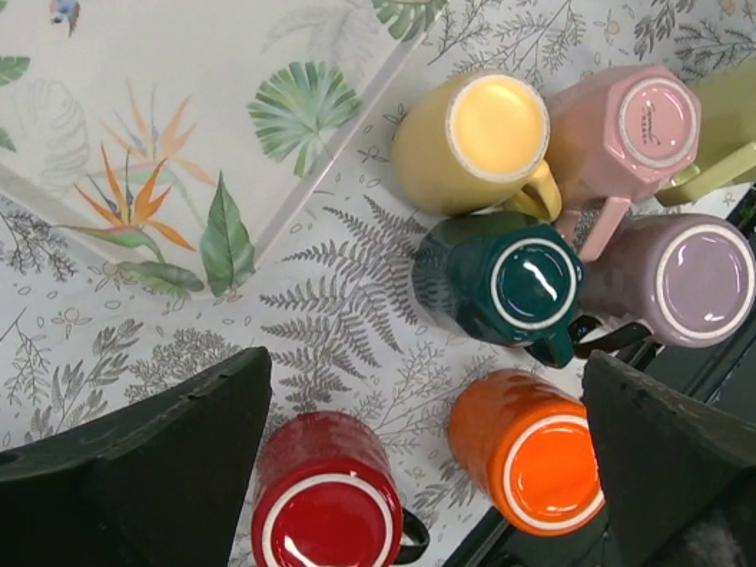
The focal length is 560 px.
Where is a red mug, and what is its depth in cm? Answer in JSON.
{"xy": [331, 519], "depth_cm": 29.8}
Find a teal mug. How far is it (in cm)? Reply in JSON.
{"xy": [496, 275], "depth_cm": 28.0}
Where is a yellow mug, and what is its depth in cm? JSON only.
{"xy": [467, 151], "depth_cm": 28.3}
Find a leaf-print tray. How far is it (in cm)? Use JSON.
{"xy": [168, 93], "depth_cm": 33.8}
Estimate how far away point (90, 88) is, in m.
0.328
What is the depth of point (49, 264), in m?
0.335
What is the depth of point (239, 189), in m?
0.353
